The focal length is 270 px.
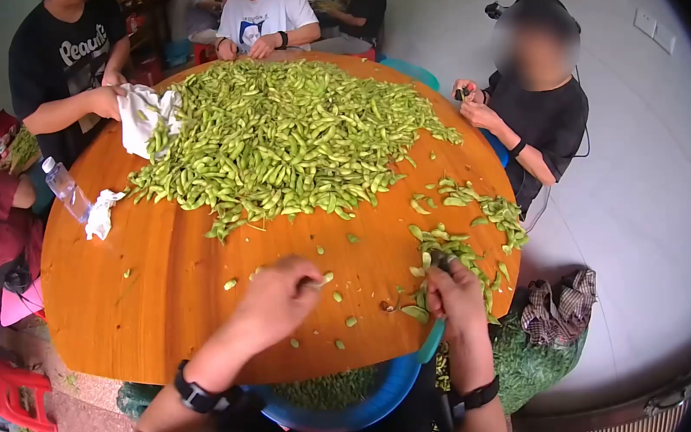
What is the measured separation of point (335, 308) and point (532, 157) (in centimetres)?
72.4

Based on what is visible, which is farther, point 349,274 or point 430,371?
point 430,371

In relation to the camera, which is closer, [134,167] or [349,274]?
[349,274]

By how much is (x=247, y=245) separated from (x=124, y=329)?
26.8cm

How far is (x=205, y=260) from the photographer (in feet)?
1.277

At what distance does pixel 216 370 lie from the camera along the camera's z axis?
21.0 centimetres

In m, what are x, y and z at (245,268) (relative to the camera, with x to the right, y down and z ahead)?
(-0.155, 0.082, 0.389)

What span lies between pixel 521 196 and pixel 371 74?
691 millimetres

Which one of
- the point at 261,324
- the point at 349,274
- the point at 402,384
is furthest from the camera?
the point at 402,384

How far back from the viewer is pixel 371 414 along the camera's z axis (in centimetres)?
44.0

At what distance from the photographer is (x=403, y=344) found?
350mm

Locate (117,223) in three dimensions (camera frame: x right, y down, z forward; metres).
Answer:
(-0.469, 0.012, 0.398)

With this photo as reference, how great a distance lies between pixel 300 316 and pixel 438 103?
31.19 inches

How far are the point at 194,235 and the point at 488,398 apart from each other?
52.5 centimetres

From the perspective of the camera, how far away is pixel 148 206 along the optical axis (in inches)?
17.00

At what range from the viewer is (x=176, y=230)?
414mm

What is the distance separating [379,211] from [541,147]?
584 millimetres

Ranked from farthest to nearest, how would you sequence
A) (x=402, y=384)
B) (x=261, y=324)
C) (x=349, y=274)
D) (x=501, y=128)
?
1. (x=501, y=128)
2. (x=402, y=384)
3. (x=349, y=274)
4. (x=261, y=324)

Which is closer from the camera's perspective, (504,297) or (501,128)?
(504,297)

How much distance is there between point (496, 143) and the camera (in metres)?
0.714

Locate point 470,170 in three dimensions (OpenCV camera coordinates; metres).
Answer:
(0.313, -0.113, 0.603)

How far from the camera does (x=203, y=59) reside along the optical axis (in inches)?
92.30

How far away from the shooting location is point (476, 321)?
0.286 metres
